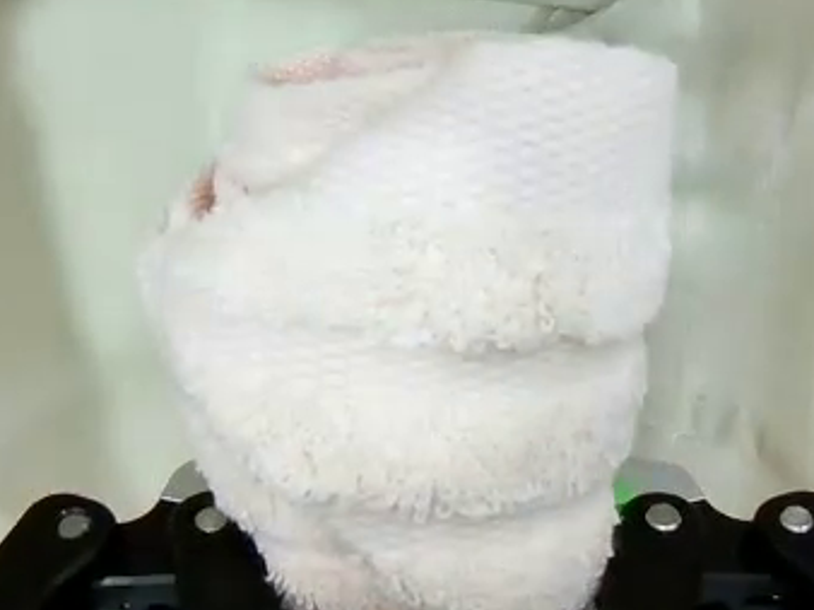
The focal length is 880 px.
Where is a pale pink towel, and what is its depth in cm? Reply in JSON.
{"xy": [415, 302], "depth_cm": 9.0}
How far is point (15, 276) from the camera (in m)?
0.20
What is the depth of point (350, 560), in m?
0.10
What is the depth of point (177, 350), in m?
0.10
